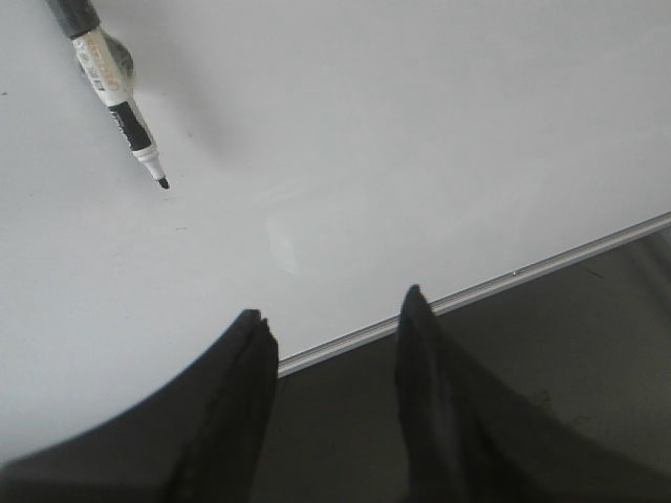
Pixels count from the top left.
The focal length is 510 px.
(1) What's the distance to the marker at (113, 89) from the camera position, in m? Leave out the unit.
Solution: 0.285
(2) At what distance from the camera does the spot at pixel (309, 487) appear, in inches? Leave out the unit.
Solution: 41.0
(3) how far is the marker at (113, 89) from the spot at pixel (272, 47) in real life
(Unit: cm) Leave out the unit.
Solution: 9.8
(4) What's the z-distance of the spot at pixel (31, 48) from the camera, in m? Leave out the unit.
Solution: 0.287
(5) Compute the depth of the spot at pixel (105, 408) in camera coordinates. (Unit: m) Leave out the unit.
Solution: 0.418
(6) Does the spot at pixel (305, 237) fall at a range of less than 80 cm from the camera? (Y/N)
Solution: Y
